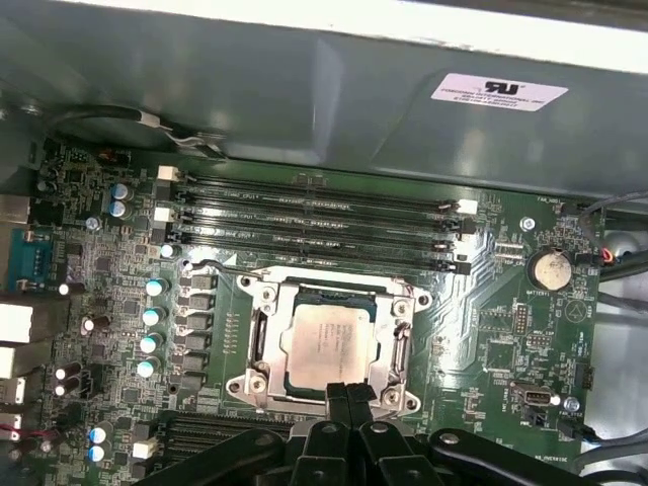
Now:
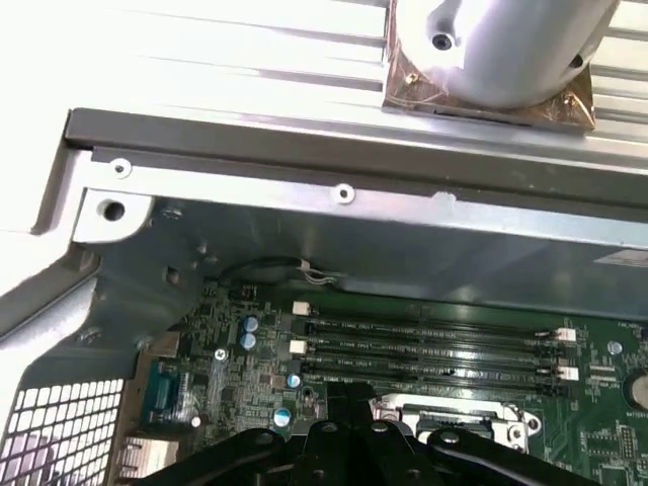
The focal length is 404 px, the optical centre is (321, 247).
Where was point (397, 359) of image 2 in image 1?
[282, 231]
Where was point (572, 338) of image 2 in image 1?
[476, 211]
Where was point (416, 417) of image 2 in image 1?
[296, 289]
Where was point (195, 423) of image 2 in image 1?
[64, 290]
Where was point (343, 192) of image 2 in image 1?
out of view
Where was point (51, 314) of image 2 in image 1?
out of view
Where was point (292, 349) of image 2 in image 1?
[157, 217]
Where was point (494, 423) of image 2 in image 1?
[379, 297]
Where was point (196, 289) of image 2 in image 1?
[21, 145]
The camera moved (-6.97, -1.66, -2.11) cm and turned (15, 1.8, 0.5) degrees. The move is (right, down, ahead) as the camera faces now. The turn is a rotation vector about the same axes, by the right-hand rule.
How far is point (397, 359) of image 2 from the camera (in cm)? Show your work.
Same point in image 1: (282, 231)
Lens distortion: small
Without the rotation = (282, 231) rotated by (-15, -1.8, -0.5) degrees = (268, 339)
Shift in x = 268 - 397 = -129 px
Pixels from centre = 268 - 321 = -53 px
Depth = (focal length * move right - pixels from centre * move ahead) / shift = (404 * (-6.97) - (-53) * (-2.11)) / (-129) = (-2815.88 - 111.83) / (-129) = -2927.71 / (-129) = 22.7 cm
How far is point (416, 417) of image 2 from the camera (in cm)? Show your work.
Same point in image 1: (296, 289)
Lens distortion: small
Without the rotation = (296, 289) rotated by (-15, -1.8, -0.5) degrees = (282, 402)
Shift in x = 282 - 416 = -134 px
Pixels from centre = 282 - 321 = -39 px
Depth = (focal length * move right - pixels from centre * move ahead) / shift = (404 * (-6.97) - (-39) * (-2.11)) / (-134) = (-2815.88 - 82.29) / (-134) = -2898.17 / (-134) = 21.6 cm
